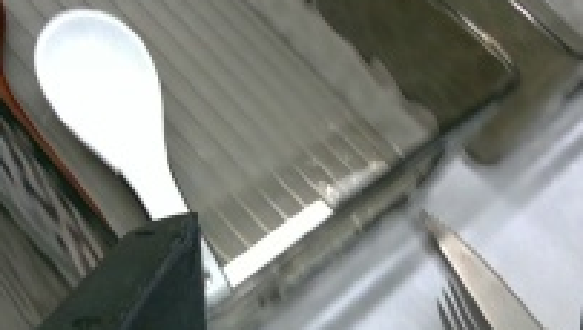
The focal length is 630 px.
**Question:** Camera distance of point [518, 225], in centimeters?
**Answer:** 28.2 cm.

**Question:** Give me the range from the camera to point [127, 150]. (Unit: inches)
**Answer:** 9.2 in.

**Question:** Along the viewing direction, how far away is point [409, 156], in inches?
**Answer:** 7.3 in.

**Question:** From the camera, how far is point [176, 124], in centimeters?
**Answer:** 26.5 cm.

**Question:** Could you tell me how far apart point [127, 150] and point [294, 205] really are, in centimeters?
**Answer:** 6.8 cm.

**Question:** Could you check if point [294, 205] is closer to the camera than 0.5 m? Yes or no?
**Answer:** Yes.

